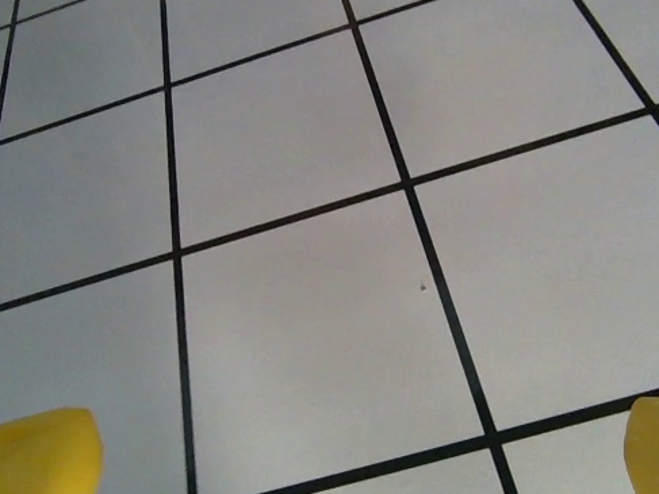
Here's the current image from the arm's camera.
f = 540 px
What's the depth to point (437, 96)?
0.232m

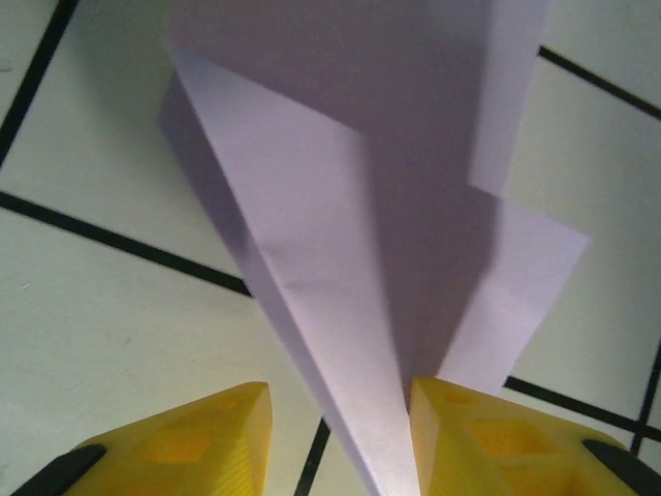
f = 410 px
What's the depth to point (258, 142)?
0.109m

